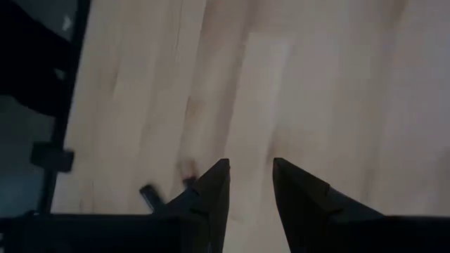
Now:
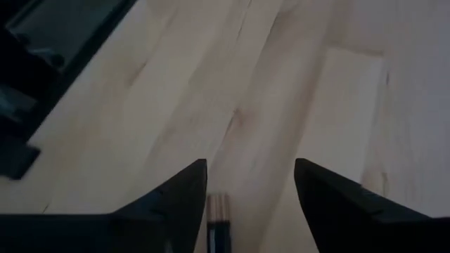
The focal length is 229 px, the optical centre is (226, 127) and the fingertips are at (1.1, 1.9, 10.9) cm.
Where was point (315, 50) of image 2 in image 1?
[237, 38]
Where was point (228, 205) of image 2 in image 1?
[193, 166]
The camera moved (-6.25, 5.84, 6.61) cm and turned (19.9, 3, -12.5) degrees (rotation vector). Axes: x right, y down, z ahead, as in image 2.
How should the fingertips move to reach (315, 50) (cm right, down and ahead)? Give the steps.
Match in image 1: (237, 38)
Lens distortion: small
With the camera's turn undone = (237, 38) rotated by (-19.9, -3, 12.5) degrees = (234, 124)
Shift in x = 234 - 315 = -81 px
Pixels from centre = 234 - 226 = 8 px
Depth = (focal length * move right - pixels from centre * move ahead) / shift = (229 * (-6.25) - 8 * 6.61) / (-81) = (-1431.25 - 52.88) / (-81) = -1484.13 / (-81) = 18.3 cm
Right of the camera = (x - centre x) * depth / focal length = (315 - 226) * 18.3 / 229 = 7.1 cm
Down from the camera = (y - centre y) * depth / focal length = (50 - 127) * 18.3 / 229 = -6.2 cm
Offset = (right, down, depth) - fingertips = (7.1, -6.2, 18.3) - (1.1, 1.9, 10.9) = (6.0, -8.1, 7.4) cm
If I closed now, would that point be between the fingertips? no
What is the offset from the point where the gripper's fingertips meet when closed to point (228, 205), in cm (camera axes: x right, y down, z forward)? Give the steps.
Match in image 1: (193, 166)
Lens distortion: small
With the camera's turn undone = (193, 166) rotated by (-19.9, -3, 12.5) degrees = (157, 246)
Shift in x = 157 - 228 = -71 px
Pixels from centre = 157 - 226 = -69 px
Depth = (focal length * move right - pixels from centre * move ahead) / shift = (229 * (-6.25) - (-69) * 6.61) / (-71) = (-1431.25 - (-456.09)) / (-71) = -975.16 / (-71) = 13.7 cm
Right of the camera = (x - centre x) * depth / focal length = (228 - 226) * 13.7 / 229 = 0.1 cm
Down from the camera = (y - centre y) * depth / focal length = (205 - 127) * 13.7 / 229 = 4.7 cm
Offset = (right, down, depth) - fingertips = (0.1, 4.7, 13.7) - (1.1, 1.9, 10.9) = (-1.0, 2.8, 2.8) cm
If I closed now, would that point be between the fingertips? no
